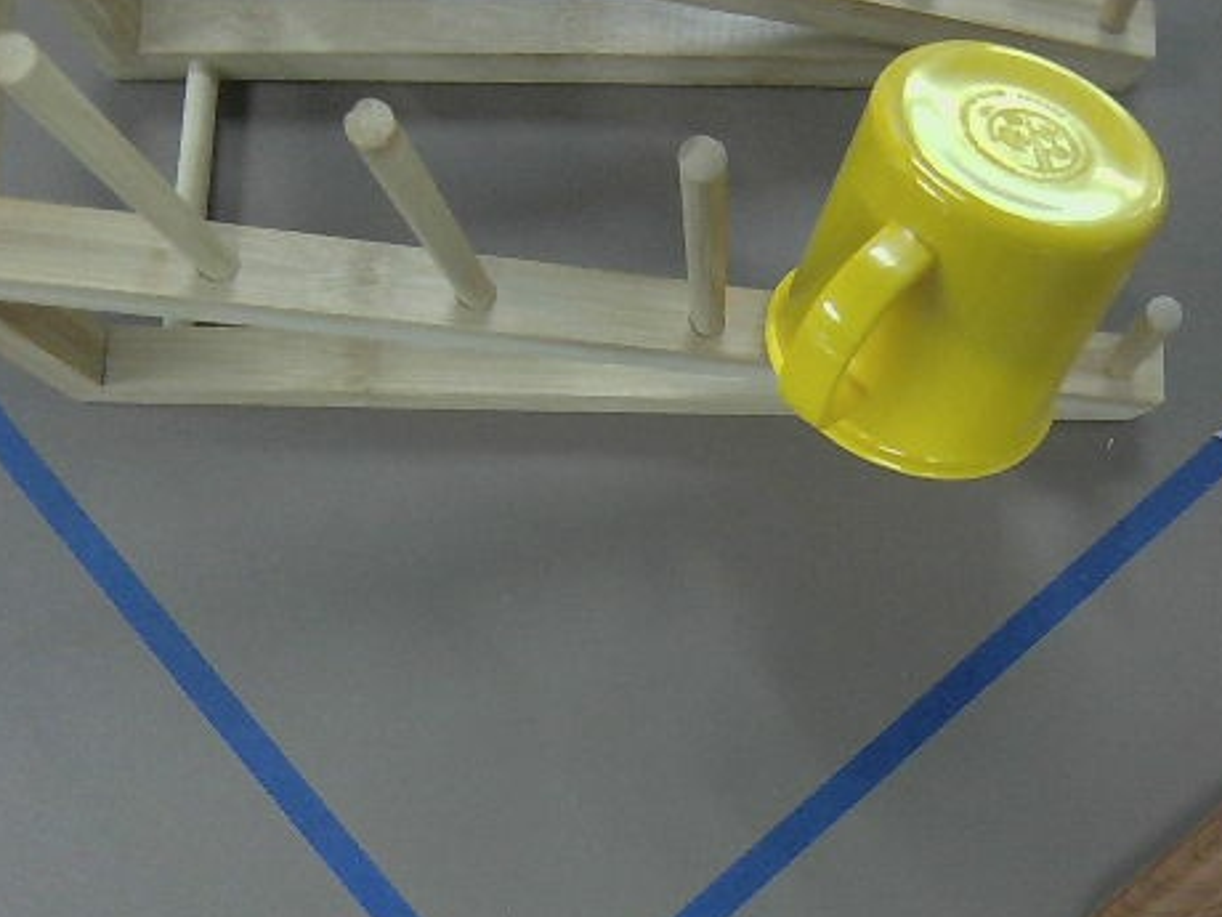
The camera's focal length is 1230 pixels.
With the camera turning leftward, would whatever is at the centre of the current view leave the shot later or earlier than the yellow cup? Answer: later
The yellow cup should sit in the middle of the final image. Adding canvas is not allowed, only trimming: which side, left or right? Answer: left
